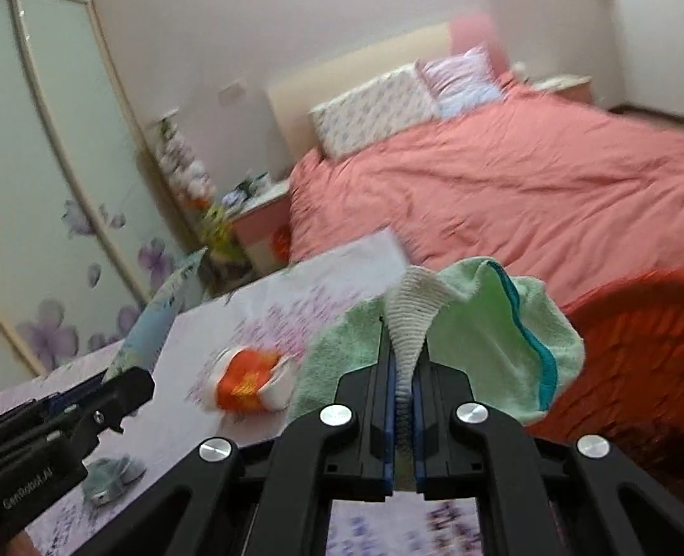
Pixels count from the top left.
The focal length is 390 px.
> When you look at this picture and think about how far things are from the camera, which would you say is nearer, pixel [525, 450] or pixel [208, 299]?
pixel [525, 450]
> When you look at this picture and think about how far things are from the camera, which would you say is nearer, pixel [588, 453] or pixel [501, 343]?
pixel [588, 453]
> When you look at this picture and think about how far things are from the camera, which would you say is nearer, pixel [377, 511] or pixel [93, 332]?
pixel [377, 511]
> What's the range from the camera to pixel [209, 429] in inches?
14.4 in
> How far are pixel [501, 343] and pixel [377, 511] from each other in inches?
7.1 in
